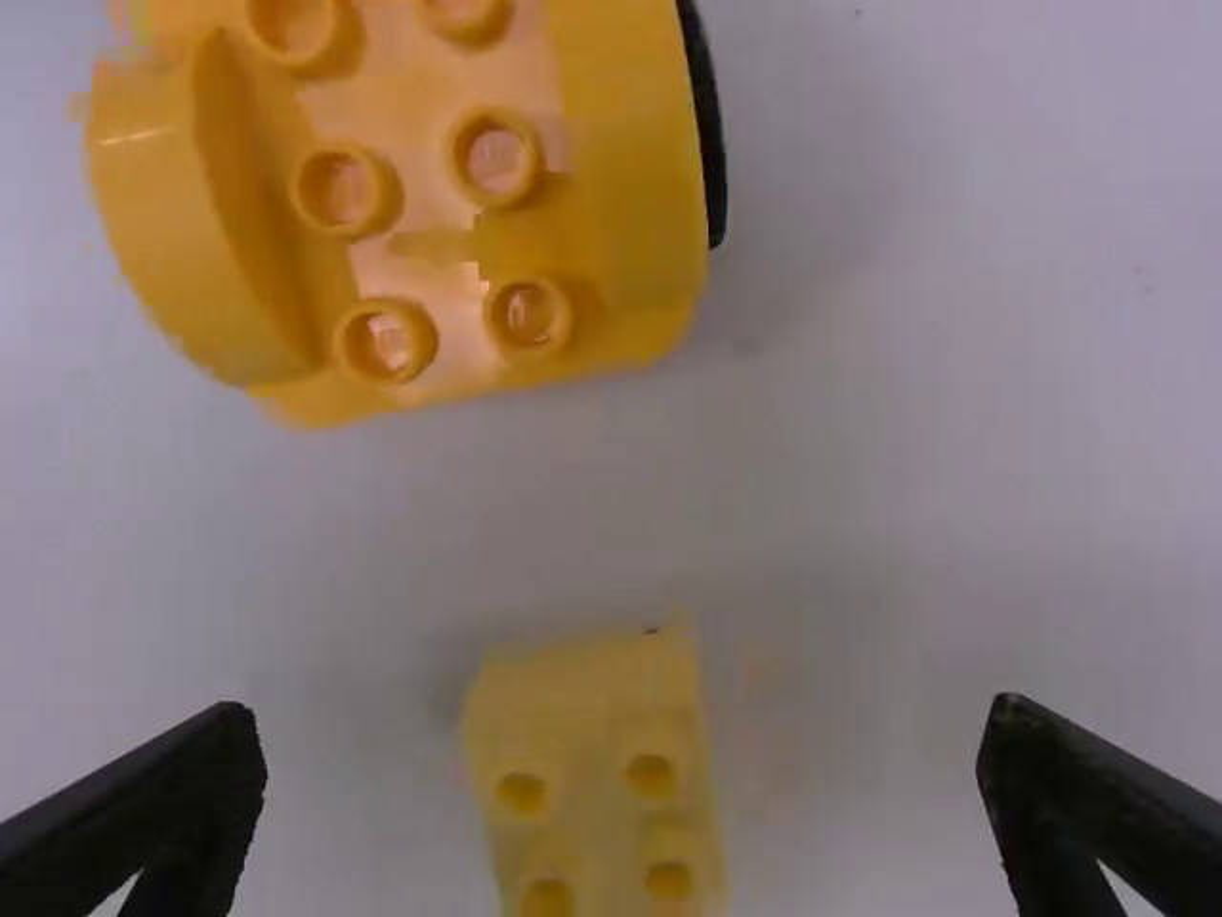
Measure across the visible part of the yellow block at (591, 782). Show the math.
Actual size: about 3.0 cm
Edges: (477, 796), (707, 768)
Apparent size = sqrt((707 - 477)^2 + (796 - 768)^2) = 232 px
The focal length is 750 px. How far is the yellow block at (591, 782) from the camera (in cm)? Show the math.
Distance = focal length * actual size / apparent size = 750 * 3.0 / 232 = 9.7 cm
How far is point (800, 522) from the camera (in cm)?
11.0
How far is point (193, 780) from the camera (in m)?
0.081
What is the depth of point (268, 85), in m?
0.074
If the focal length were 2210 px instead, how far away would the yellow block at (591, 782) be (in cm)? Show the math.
Distance = focal length * actual size / apparent size = 2210 * 3.0 / 232 = 28.6 cm
